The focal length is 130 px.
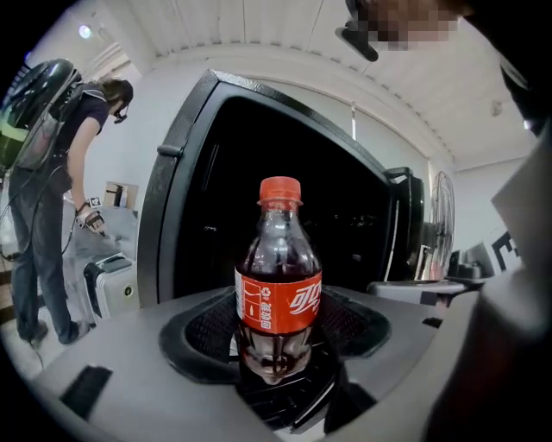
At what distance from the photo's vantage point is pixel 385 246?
22.2 cm

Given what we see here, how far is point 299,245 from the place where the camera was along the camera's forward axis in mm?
80

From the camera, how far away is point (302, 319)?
7.0 cm

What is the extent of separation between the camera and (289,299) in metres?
0.068

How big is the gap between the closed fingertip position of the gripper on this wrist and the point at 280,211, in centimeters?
6.5

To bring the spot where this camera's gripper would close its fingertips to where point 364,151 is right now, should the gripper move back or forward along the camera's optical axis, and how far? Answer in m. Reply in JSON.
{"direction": "forward", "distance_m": 0.060}

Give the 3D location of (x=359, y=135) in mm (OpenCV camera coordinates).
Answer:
(939, -972, 1164)

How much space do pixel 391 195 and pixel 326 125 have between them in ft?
0.666

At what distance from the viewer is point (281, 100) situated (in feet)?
0.388

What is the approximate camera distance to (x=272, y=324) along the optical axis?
0.067 metres

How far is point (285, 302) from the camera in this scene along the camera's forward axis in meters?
0.067

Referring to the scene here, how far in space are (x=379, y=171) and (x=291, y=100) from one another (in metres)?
0.192

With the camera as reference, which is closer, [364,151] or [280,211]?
[280,211]

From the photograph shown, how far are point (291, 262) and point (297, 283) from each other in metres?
0.013

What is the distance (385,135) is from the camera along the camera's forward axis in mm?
1204

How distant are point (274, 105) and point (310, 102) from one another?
158.3 centimetres

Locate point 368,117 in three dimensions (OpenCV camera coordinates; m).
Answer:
(1.172, -1.307, 1.177)

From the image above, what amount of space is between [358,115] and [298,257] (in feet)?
6.451

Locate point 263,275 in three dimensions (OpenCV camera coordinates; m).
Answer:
(-0.007, 0.031, 0.070)

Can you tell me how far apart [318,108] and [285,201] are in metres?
1.660

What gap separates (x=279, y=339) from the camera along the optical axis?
68 mm
